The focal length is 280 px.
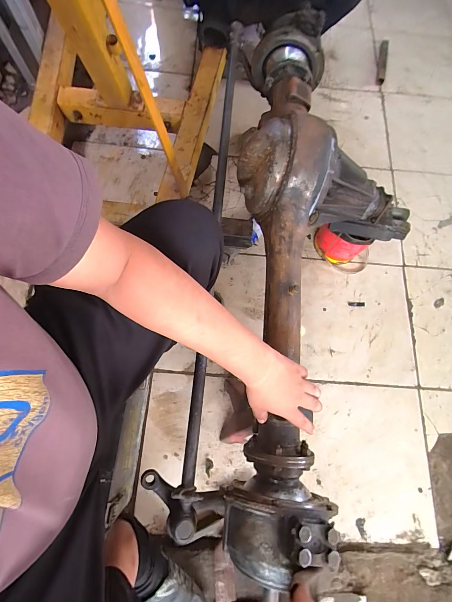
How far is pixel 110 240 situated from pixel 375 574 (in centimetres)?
96.4

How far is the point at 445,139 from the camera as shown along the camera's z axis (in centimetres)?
94.8

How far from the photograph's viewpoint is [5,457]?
0.742 ft

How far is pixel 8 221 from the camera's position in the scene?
0.175 metres

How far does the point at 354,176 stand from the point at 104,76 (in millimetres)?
649

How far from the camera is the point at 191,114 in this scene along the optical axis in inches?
33.30

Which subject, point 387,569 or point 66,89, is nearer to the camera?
point 387,569

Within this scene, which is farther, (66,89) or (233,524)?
(66,89)

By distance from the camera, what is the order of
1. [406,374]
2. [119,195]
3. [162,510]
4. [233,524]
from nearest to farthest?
[233,524] < [162,510] < [406,374] < [119,195]

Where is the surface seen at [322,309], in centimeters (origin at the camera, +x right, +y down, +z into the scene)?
(30.0, 2.6, 87.5)

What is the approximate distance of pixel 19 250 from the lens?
0.194m

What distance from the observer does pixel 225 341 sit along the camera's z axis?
36.2cm

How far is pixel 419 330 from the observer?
85.3 centimetres

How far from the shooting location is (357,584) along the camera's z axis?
0.680 metres

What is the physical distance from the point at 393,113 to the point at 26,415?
4.330 feet

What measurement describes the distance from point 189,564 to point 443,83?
163.7cm

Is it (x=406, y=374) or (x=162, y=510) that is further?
(x=406, y=374)

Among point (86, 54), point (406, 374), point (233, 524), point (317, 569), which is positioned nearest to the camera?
point (317, 569)

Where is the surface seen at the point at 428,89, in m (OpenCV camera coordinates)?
(0.704, -0.737, 0.983)

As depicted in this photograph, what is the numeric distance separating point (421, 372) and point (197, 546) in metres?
0.763

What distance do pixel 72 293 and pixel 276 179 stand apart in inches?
17.12

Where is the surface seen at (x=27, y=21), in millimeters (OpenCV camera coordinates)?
(-545, -769, 776)

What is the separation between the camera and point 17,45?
32.68 inches
